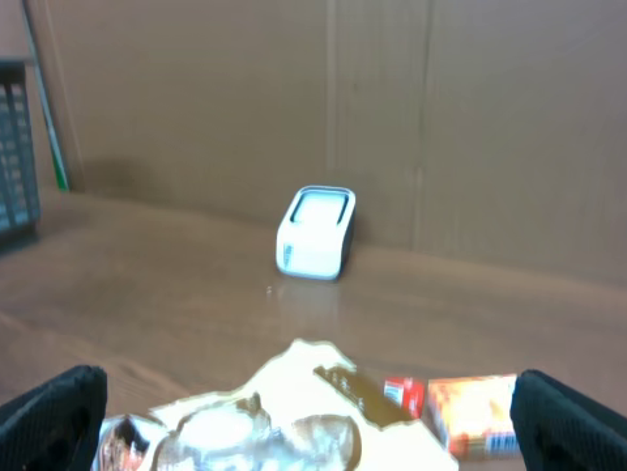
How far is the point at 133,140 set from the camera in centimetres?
85.6

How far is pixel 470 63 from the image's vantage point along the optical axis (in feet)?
1.735

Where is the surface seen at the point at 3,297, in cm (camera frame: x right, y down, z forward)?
(-39.0, 7.8, 52.6)

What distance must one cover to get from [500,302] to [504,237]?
11.7cm

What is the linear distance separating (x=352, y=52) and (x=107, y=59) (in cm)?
51.1

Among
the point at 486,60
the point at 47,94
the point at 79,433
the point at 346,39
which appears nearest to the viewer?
the point at 79,433

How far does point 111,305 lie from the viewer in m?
0.508

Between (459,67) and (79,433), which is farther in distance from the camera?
(459,67)

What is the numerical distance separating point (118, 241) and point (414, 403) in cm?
54.4

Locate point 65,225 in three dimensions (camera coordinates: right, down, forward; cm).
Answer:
(-45.1, -1.8, 76.5)

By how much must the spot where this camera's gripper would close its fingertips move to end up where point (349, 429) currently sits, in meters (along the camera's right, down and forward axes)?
(0.025, 0.097, 0.193)

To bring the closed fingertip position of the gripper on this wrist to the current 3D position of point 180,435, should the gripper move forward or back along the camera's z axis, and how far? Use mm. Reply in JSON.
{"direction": "forward", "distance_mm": 200}

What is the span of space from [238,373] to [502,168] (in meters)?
0.416

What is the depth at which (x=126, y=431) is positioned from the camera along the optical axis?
0.287 meters

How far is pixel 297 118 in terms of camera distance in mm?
668

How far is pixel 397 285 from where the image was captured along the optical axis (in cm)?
54.5

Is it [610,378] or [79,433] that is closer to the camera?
[79,433]

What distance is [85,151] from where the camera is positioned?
0.938 meters

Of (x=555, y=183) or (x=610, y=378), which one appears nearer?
(x=610, y=378)

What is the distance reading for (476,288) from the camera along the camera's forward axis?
21.07 inches

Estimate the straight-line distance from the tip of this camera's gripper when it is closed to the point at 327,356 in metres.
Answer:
0.291

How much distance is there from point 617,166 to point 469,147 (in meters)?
0.168

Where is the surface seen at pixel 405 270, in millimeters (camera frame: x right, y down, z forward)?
(126, 48, 584)

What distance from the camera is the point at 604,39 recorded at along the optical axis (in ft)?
1.513

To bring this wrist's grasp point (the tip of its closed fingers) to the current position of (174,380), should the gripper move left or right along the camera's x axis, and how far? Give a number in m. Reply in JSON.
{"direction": "left", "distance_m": 0.127}

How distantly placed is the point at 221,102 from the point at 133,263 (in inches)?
12.10

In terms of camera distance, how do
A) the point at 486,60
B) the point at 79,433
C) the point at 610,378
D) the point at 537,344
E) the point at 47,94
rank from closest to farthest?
1. the point at 79,433
2. the point at 610,378
3. the point at 537,344
4. the point at 486,60
5. the point at 47,94
